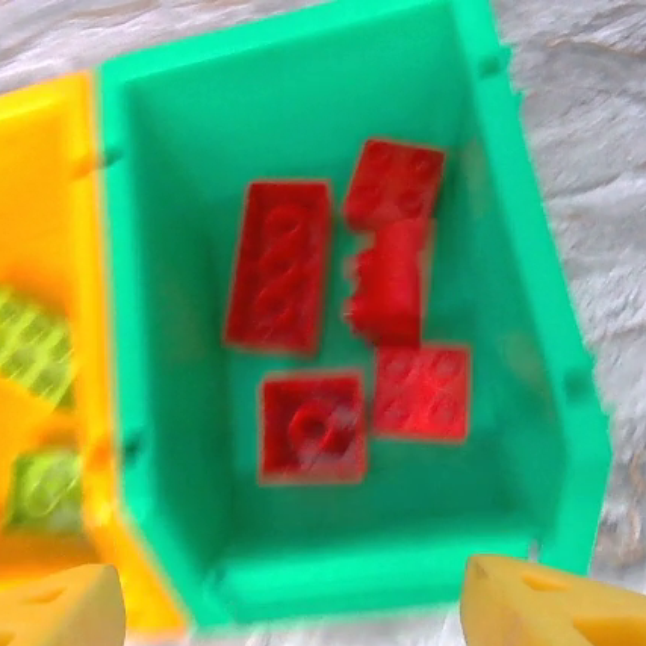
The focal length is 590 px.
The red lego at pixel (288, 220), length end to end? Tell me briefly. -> Judging from the image, the red lego at pixel (288, 220) is about 6.4 centimeters long.
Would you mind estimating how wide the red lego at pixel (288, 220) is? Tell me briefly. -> The red lego at pixel (288, 220) is approximately 3.4 centimeters in width.
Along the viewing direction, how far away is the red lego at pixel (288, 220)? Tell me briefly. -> The distance between the lens and the red lego at pixel (288, 220) is 22.0 centimeters.
